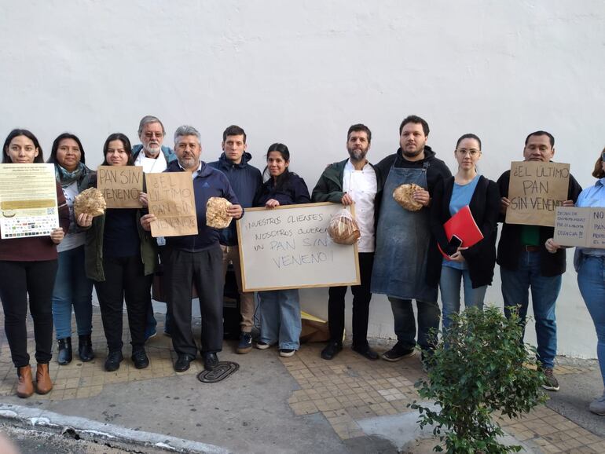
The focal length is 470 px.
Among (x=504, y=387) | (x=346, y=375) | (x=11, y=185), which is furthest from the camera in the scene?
(x=346, y=375)

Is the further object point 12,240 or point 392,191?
point 392,191

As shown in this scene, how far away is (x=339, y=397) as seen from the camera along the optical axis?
3850 mm

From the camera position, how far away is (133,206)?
4043 mm

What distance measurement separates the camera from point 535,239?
397 cm

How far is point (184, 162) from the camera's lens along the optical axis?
4.20m

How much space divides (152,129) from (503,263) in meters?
3.37

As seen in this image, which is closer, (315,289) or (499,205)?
(499,205)

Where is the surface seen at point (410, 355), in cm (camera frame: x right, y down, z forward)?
(110, 131, 480)

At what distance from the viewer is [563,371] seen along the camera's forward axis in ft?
14.9

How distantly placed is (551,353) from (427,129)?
2.27 metres

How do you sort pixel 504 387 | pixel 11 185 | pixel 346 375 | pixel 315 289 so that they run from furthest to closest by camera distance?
1. pixel 315 289
2. pixel 346 375
3. pixel 11 185
4. pixel 504 387

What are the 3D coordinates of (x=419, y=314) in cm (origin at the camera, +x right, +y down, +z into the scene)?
(113, 84, 456)

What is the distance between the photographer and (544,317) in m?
4.07

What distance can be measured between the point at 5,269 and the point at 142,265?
3.47 ft

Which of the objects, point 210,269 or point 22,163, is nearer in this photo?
point 22,163

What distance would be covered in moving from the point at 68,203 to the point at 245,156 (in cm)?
171

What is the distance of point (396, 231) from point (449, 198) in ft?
1.84

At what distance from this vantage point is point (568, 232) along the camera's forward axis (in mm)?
3588

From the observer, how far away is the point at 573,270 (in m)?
4.69

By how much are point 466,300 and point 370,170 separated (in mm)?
1488

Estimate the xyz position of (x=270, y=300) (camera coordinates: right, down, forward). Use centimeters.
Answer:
(-33, 76, 492)

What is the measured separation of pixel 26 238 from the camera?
3.67m
